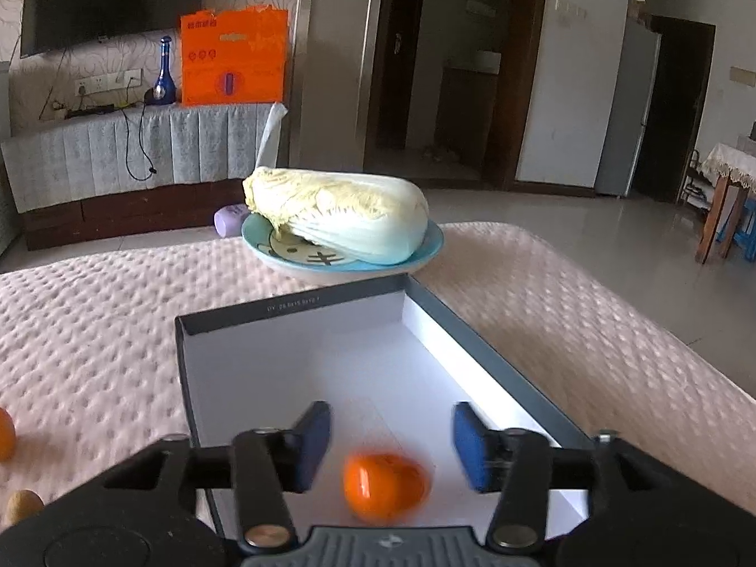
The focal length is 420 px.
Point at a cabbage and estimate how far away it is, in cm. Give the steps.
Position in the image: (338, 213)
Edge pixels: (329, 248), (340, 172)
Size in the image = sqrt((340 - 329)^2 + (248 - 172)^2) = 77 px
True size ≈ 7.5 cm
Distance = focal length * true size / size in the image = 420 * 7.5 / 77 = 40.9 cm
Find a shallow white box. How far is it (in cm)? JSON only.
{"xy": [292, 320], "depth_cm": 28.5}
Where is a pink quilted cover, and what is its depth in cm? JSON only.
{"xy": [86, 320], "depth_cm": 29.0}
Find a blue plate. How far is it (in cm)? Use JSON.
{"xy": [427, 251], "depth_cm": 40.5}
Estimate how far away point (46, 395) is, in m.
0.214
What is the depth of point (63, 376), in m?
0.234
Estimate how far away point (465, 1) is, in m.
2.754
